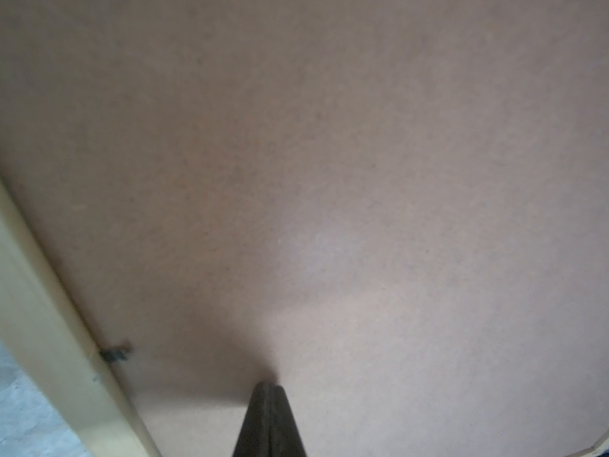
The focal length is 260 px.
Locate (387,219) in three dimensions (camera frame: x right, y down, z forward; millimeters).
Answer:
(23, -2, 78)

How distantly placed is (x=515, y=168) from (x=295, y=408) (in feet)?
0.350

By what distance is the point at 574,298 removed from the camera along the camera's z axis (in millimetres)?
127

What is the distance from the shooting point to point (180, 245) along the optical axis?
62 mm

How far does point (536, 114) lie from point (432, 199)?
3.1 centimetres

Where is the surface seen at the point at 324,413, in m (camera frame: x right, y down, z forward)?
(0.008, 0.074, 0.110)

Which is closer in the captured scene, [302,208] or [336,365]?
[302,208]

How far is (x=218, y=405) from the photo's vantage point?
9.0 centimetres

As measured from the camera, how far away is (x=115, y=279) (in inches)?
2.36

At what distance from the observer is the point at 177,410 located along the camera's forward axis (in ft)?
0.277

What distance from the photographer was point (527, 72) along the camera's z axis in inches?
2.96

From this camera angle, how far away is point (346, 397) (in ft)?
0.361

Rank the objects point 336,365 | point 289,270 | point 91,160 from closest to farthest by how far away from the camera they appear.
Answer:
point 91,160, point 289,270, point 336,365

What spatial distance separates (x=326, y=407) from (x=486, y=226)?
8.7cm

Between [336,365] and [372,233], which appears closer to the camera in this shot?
[372,233]

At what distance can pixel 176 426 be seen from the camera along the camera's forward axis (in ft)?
0.287

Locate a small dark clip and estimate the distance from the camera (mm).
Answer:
[116,353], 68 mm

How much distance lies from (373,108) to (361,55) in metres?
0.011
